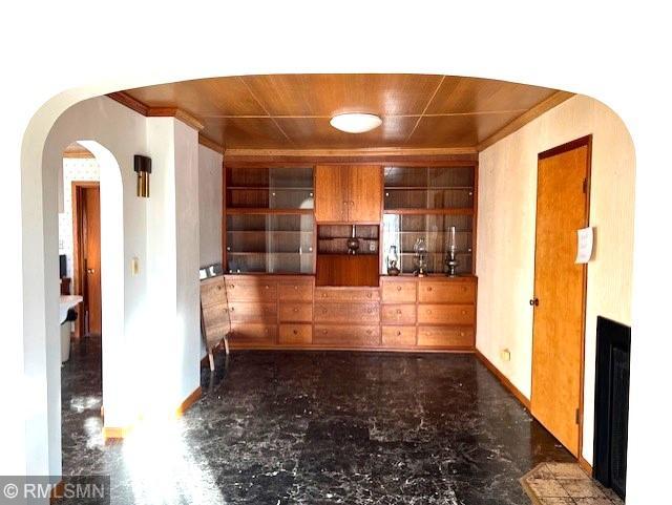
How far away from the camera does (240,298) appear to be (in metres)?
5.79

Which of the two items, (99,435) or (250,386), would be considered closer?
(99,435)

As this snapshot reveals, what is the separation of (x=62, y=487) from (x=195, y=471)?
74 centimetres

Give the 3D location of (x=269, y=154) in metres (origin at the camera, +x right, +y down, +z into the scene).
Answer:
(-0.83, -1.21, 5.88)

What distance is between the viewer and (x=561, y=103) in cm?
335

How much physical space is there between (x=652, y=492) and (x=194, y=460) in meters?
2.54

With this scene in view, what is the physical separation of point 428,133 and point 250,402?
314cm

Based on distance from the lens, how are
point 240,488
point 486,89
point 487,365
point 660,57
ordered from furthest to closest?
point 487,365 → point 486,89 → point 240,488 → point 660,57

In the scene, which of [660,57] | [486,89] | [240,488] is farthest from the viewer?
[486,89]

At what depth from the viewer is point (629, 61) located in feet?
5.54

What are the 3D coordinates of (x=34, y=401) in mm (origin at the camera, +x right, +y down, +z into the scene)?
(-1238, 612, 1941)

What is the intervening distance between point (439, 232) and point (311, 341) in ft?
6.88

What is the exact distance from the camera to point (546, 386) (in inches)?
140

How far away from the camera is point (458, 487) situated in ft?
9.11

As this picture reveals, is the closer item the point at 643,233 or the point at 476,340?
the point at 643,233

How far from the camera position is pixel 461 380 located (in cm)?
471

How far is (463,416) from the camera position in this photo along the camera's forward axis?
3.81 meters

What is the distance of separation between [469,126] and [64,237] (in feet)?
17.4

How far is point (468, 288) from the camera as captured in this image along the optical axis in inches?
223

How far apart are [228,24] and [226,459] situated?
8.54ft

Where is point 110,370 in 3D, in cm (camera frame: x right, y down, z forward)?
(-163, 85, 343)

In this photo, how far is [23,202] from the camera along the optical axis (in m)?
1.85

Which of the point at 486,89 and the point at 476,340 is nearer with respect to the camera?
the point at 486,89
